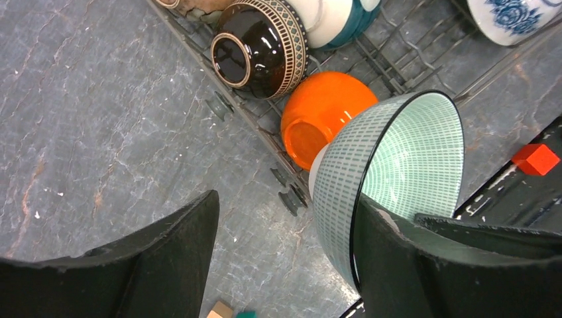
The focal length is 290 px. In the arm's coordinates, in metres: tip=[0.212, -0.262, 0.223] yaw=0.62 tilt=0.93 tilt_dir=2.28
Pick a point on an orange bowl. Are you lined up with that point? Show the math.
Orange bowl: at (324, 112)
Going straight down, the gripper lands at: (305, 181)
Error right in the picture ≈ 0.024 m
Error up in the picture ≈ 0.066 m
Picture right, in the arm's axes = (cos(yaw), sin(yaw)) = (cos(0.62), sin(0.62)) = (0.814, 0.581)
Picture up, in the arm's axes = (-sin(yaw), cos(yaw)) = (-0.581, 0.814)
Move = error right * picture right + error up * picture up = 0.024 * (0.814, 0.581) + 0.066 * (-0.581, 0.814) = (-0.019, 0.068) m
New position = tip + move = (0.212, -0.262) + (-0.019, 0.068) = (0.193, -0.194) m
Distance to move = sqrt((-0.019)^2 + 0.068^2) = 0.071 m
Lined up (within 0.02 m)? 0.071 >= 0.02, so no
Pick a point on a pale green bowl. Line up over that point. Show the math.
Pale green bowl: at (397, 152)
Going straight down, the gripper lands at: (305, 181)
Error right in the picture ≈ 0.068 m
Error up in the picture ≈ 0.023 m
Picture right, in the arm's axes = (cos(yaw), sin(yaw)) = (cos(0.62), sin(0.62)) = (0.814, 0.581)
Picture up, in the arm's axes = (-sin(yaw), cos(yaw)) = (-0.581, 0.814)
Move = error right * picture right + error up * picture up = 0.068 * (0.814, 0.581) + 0.023 * (-0.581, 0.814) = (0.042, 0.058) m
New position = tip + move = (0.212, -0.262) + (0.042, 0.058) = (0.254, -0.204) m
Distance to move = sqrt(0.042^2 + 0.058^2) = 0.072 m
Lined up already (within 0.02 m)? 0.072 >= 0.02, so no
